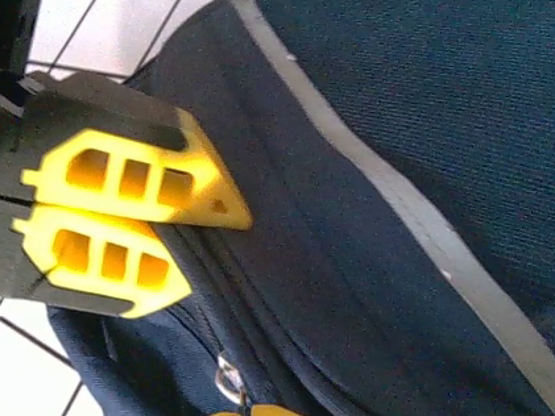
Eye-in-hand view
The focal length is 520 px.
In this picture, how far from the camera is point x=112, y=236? 13.4 centimetres
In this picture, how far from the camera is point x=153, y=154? 12.9 centimetres
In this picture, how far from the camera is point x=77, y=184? 12.3 centimetres
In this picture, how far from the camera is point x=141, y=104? 14.0 centimetres
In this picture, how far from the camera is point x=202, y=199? 14.3 centimetres
